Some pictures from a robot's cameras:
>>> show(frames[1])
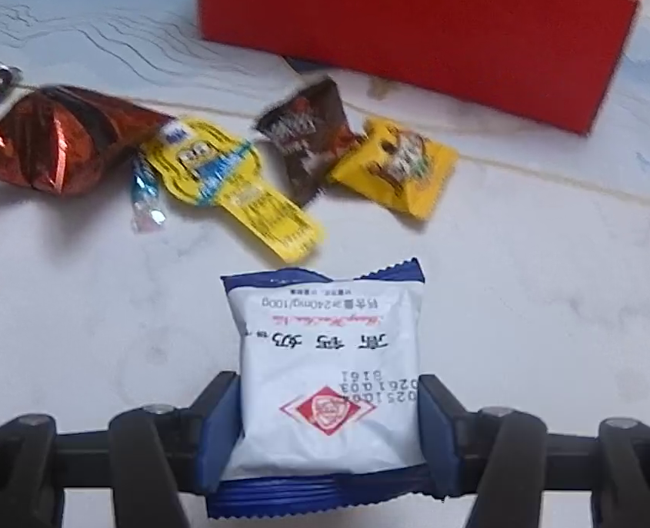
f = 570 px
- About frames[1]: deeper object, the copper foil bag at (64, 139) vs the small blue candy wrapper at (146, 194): The small blue candy wrapper.
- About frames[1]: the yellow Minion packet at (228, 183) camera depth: 29.0 centimetres.
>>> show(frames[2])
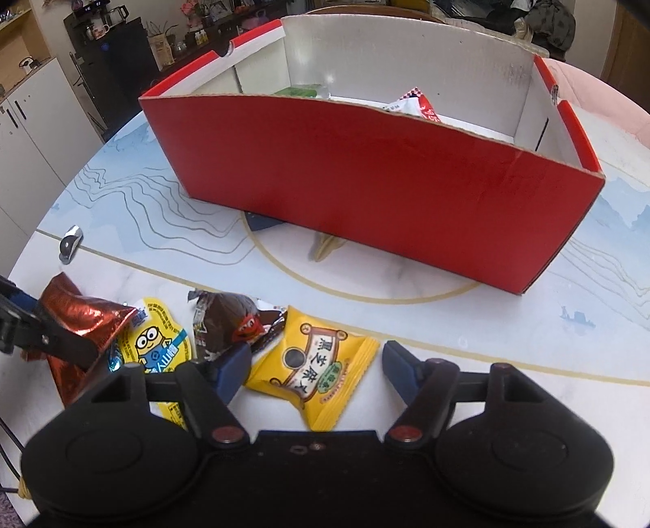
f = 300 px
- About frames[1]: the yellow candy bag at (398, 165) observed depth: 28.8 centimetres.
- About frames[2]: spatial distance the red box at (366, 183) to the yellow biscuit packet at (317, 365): 9.6 centimetres.
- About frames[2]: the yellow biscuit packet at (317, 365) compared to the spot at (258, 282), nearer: The yellow biscuit packet at (317, 365).
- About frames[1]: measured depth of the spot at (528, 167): 32.7 centimetres.
